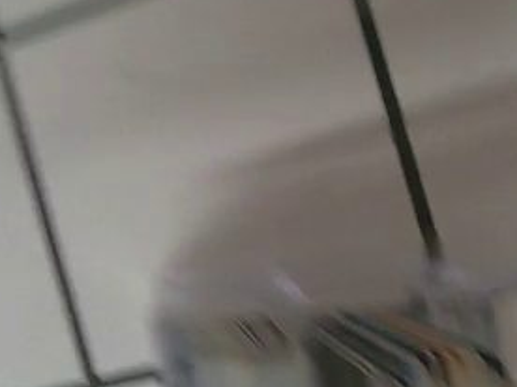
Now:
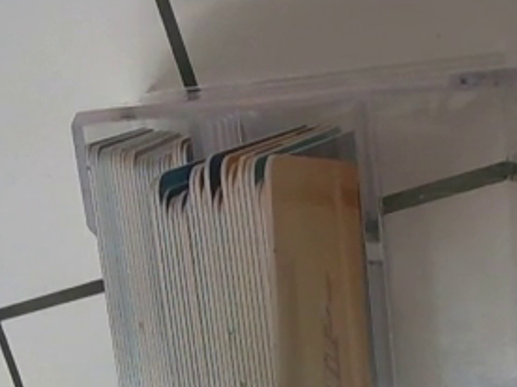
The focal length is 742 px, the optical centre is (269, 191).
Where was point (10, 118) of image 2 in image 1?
out of view
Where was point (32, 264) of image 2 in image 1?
out of view
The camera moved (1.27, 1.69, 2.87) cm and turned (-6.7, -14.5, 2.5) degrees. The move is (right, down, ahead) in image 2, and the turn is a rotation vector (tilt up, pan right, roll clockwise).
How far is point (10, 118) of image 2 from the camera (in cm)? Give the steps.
Same point in image 1: out of view, so can't triangulate
Depth ≈ 21.8 cm
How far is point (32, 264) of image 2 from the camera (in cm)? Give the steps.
Same point in image 1: out of view, so can't triangulate
Depth ≈ 22.5 cm
